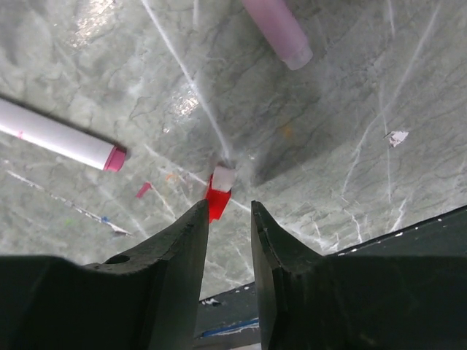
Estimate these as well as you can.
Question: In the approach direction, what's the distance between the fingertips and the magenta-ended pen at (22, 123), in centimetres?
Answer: 1.6 cm.

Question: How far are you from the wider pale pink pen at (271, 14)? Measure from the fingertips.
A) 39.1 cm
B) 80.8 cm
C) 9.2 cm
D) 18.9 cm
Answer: C

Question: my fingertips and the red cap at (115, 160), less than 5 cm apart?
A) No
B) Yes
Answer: A

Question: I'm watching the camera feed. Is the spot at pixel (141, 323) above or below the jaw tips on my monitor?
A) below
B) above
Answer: A

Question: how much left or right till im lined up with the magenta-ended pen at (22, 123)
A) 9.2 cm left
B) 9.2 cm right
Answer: A

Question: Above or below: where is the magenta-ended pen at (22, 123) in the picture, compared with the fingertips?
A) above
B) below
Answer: A

